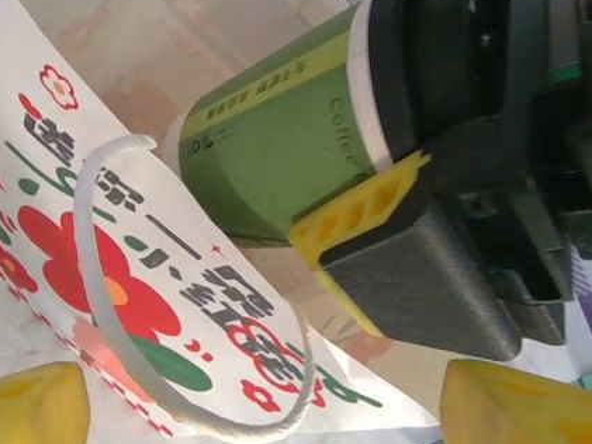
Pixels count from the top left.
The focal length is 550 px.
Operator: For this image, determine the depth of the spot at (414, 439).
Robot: Seen from the camera, the spot at (414, 439) lies at a depth of 530 millimeters.
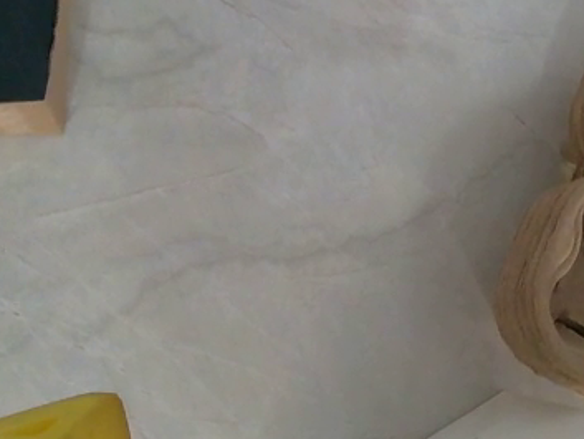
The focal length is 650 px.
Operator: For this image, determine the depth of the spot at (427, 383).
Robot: Seen from the camera, the spot at (427, 383) lies at a depth of 359 millimeters.
